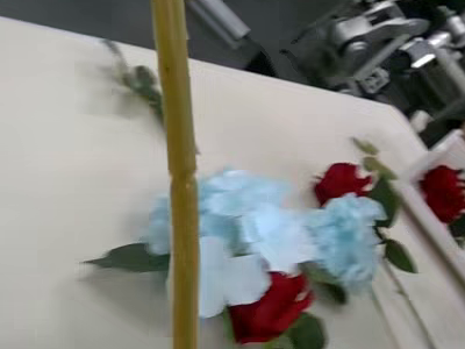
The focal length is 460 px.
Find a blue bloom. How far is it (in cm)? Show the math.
Position in the image: (344, 237)
Edges: (338, 198), (365, 286)
Apparent size = sqrt((365 - 338)**2 + (286 - 198)**2) = 92 px
Real size ~ 10.8 cm
Depth = focal length * real size / apparent size = 460 * 10.8 / 92 = 54.0 cm
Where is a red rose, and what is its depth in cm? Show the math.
Position in the image: (285, 299)
Edges: (235, 337), (305, 279)
Apparent size = sqrt((305 - 235)**2 + (337 - 279)**2) = 91 px
Real size ~ 8.2 cm
Depth = focal length * real size / apparent size = 460 * 8.2 / 91 = 41.5 cm
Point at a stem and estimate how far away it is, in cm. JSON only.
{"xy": [420, 322], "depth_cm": 67.0}
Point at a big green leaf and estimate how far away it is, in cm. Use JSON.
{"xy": [129, 257], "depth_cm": 36.7}
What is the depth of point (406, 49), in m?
2.067
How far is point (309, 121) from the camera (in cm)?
80.9
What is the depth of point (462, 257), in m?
0.825
